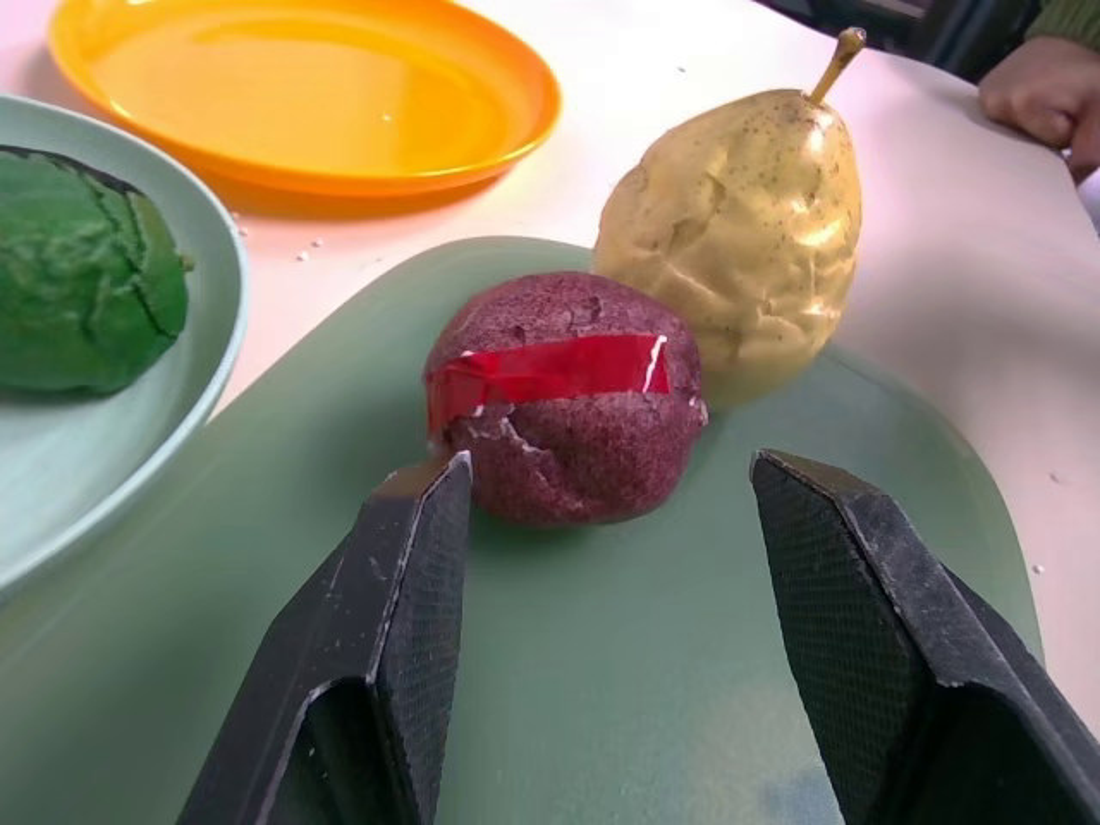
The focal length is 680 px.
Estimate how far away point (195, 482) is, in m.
0.153
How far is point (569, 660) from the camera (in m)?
0.142
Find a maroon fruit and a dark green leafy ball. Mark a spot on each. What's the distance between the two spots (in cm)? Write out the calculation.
Maroon fruit: pixel (590, 459), depth ~ 13.3 cm
Dark green leafy ball: pixel (93, 291), depth ~ 14.8 cm
Gap across the image ~ 11.4 cm
Depth gap = 14.8 - 13.3 = 1.5 cm
Straight-line distance = sqrt(gap across the image**2 + depth gap**2) = sqrt(11.4**2 + 1.5**2) = 11.5 cm
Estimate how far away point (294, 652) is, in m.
0.062
